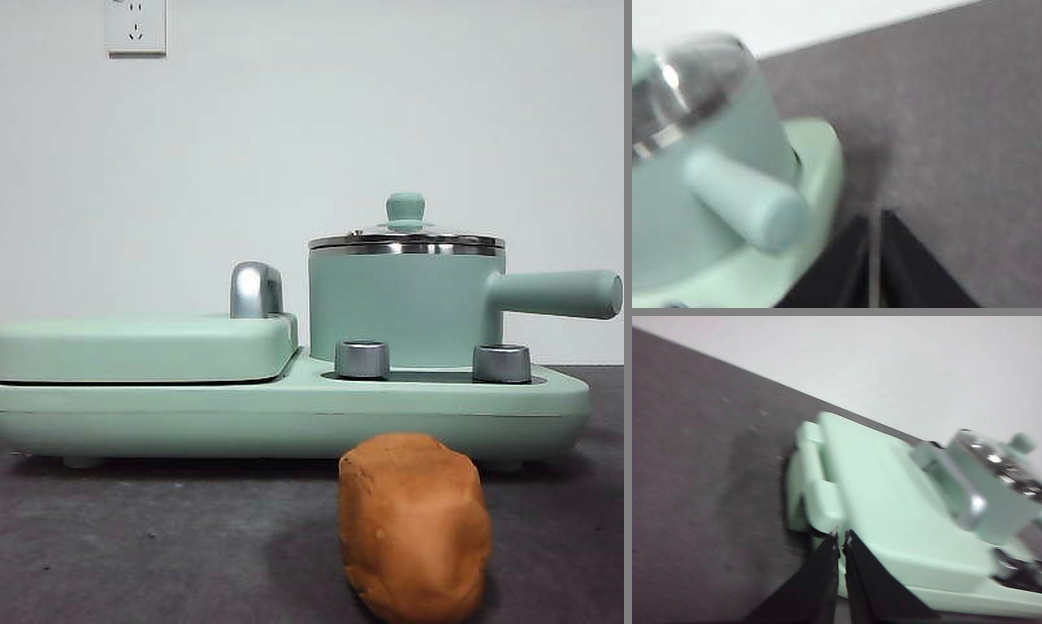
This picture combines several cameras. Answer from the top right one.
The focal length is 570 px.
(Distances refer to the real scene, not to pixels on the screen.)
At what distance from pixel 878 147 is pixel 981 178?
0.111m

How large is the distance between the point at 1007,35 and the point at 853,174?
24.9cm

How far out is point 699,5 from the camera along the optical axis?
0.784 meters

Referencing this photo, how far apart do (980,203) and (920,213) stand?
44 millimetres

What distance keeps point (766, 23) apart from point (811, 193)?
45.5cm

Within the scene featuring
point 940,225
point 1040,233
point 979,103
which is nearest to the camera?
point 1040,233

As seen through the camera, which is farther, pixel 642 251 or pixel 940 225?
pixel 940 225

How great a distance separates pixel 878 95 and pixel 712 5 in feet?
1.062

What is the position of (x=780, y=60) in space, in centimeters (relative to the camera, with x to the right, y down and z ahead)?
(-7.6, -12.7, 76.8)

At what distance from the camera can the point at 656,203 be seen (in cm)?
32.0

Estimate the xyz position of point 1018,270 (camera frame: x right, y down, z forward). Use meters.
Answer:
(0.106, 0.068, 0.338)

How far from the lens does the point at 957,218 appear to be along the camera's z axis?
1.286 feet

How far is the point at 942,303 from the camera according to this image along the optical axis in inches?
3.38

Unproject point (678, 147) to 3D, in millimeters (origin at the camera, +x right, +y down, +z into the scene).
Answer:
(-85, -4, 315)

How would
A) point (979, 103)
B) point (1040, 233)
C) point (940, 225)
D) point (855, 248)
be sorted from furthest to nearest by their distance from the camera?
point (979, 103) > point (940, 225) > point (1040, 233) > point (855, 248)

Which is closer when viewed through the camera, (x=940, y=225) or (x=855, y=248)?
(x=855, y=248)

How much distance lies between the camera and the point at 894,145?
496mm

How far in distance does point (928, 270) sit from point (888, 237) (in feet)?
0.051

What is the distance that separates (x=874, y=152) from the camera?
497mm

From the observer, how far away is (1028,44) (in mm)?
562

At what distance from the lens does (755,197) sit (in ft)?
0.874

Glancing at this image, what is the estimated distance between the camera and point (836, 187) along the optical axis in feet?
1.364

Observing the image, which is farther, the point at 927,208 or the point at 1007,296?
the point at 927,208
